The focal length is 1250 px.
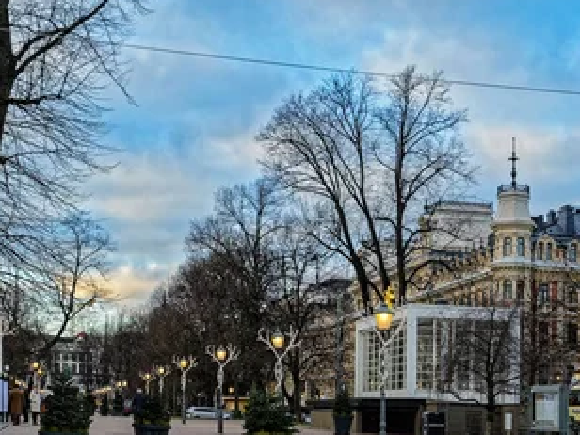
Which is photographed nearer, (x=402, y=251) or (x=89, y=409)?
(x=89, y=409)

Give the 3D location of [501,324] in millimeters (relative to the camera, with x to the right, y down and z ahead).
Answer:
(8265, 4191, 48268)

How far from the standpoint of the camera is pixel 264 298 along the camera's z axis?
240ft

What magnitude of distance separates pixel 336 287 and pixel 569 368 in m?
15.4

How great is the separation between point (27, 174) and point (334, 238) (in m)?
31.8

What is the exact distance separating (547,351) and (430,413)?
35.6 feet

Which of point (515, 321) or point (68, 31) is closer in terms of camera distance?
point (68, 31)

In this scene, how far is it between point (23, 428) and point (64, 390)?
31.8 meters

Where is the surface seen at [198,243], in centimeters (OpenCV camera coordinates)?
(-558, 162, 7699)

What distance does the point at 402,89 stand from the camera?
178 feet

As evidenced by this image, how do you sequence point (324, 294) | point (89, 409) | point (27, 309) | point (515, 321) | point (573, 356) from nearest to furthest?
point (89, 409), point (27, 309), point (515, 321), point (573, 356), point (324, 294)

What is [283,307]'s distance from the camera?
77.9 metres

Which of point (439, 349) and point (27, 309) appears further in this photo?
point (439, 349)

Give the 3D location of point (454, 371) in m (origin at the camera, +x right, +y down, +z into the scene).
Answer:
(6.59, 6.18, 49.57)

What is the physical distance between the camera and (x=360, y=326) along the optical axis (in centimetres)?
5934

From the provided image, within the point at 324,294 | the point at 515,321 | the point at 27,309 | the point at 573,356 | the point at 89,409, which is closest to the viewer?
the point at 89,409

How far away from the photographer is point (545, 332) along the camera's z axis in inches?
2199

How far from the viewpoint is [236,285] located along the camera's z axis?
247 feet

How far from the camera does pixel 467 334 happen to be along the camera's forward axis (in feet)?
162

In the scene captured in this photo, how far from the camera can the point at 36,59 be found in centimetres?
2774

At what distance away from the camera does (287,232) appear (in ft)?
238

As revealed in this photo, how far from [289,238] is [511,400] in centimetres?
2326

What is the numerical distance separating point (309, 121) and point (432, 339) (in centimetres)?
1113
